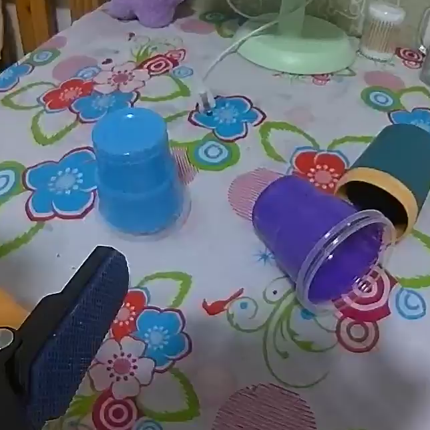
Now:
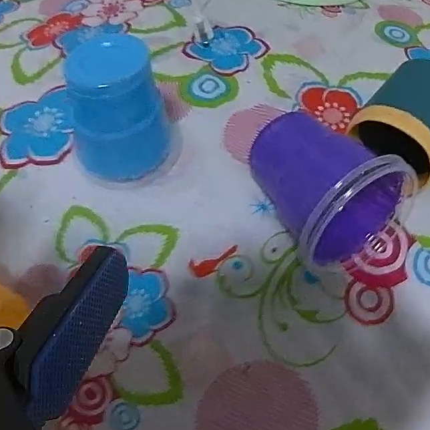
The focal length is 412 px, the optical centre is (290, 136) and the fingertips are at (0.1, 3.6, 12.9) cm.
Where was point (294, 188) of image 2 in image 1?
[290, 239]
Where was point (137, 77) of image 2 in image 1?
[157, 147]
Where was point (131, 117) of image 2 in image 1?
[149, 181]
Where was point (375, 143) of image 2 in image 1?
[359, 200]
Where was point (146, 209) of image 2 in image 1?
[163, 259]
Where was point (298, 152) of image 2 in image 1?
[293, 209]
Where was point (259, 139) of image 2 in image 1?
[260, 199]
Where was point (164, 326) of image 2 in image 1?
[182, 356]
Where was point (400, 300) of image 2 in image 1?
[385, 332]
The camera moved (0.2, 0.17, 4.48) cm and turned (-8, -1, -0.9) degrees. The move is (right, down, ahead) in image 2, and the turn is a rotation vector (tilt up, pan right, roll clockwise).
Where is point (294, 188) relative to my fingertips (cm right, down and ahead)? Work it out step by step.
In image 1: (290, 239)
Lens distortion: small
With the camera's turn undone = (290, 239) rotated by (8, 1, 0.9) degrees = (296, 180)
Disparity in y = 180 - 188 = -8 px, too small to triangulate
Depth by eye ≈ 20.5 cm
Right of the camera = (x - centre x) * depth / focal length = (294 - 290) * 20.5 / 412 = 0.2 cm
Down from the camera = (y - centre y) * depth / focal length = (188 - 136) * 20.5 / 412 = 2.6 cm
Offset = (right, down, depth) - fingertips = (0.2, 2.6, 20.5) - (0.1, 3.6, 12.9) = (0.1, -1.0, 7.6) cm
Would the fingertips close on that exact spot? no
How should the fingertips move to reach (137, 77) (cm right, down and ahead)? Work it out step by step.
In image 1: (157, 147)
Lens distortion: too large to triangulate
Depth by eye ≈ 21.3 cm
Right of the camera ≈ -8.4 cm
Down from the camera ≈ -3.2 cm
Offset = (right, down, depth) - fingertips = (-8.4, -3.2, 21.3) - (0.1, 3.6, 12.9) = (-8.5, -6.8, 8.4) cm
Would the fingertips close on that exact spot? no
